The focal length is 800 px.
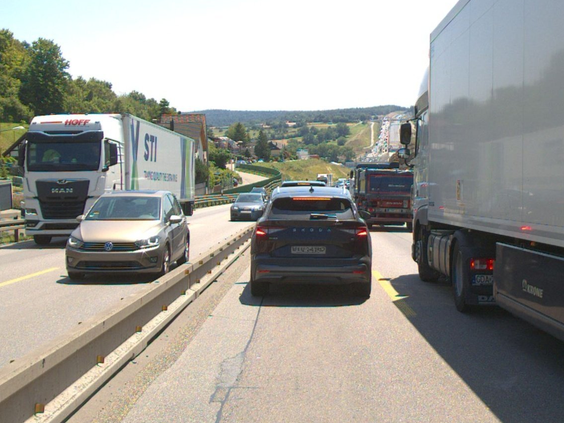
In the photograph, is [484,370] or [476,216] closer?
[484,370]

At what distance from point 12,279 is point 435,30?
864cm

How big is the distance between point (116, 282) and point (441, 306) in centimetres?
605

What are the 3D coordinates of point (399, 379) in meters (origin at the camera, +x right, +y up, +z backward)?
(1.00, -1.35, -6.81)

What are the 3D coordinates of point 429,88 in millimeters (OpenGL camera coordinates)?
(2501, 1986, -13520)

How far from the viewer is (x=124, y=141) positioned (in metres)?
26.5

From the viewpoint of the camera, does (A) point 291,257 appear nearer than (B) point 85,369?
No

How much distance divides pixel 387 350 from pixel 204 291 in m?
5.12

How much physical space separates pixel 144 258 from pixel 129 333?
7429 millimetres

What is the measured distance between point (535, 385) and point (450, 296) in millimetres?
5586

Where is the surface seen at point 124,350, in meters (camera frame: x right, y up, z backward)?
(-1.41, -1.19, -7.30)

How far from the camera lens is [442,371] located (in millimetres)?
7095

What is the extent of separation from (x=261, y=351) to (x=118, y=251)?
7.53 meters

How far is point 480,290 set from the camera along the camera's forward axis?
965 cm

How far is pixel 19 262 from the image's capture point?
18451mm

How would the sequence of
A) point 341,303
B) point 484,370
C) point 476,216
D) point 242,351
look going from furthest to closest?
point 341,303
point 476,216
point 242,351
point 484,370

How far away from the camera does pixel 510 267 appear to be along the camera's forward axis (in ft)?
31.7

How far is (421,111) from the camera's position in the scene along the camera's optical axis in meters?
15.0

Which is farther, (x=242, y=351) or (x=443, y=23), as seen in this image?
(x=443, y=23)

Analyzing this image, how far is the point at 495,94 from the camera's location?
8730 mm

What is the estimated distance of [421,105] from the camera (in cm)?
1507

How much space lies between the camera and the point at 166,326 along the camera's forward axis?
9.36 meters

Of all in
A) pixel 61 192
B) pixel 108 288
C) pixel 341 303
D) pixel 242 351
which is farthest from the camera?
pixel 61 192
